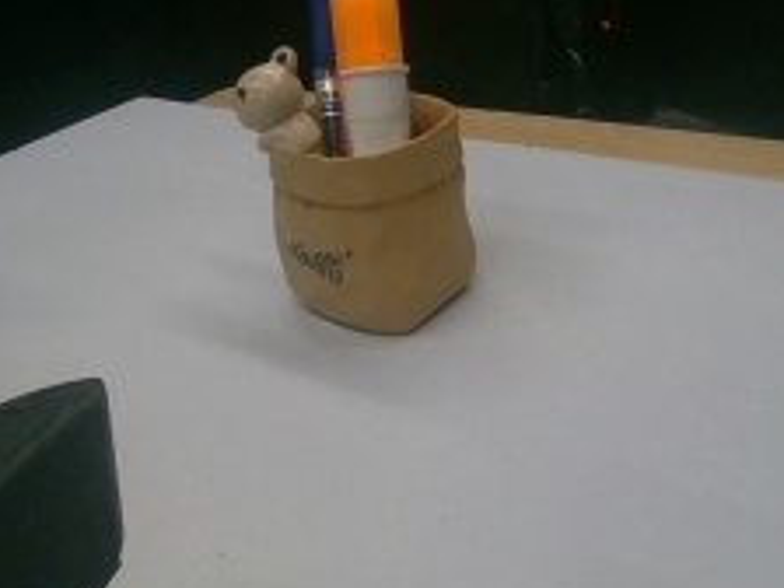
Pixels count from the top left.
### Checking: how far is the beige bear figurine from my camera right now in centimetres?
approximately 28.0 cm

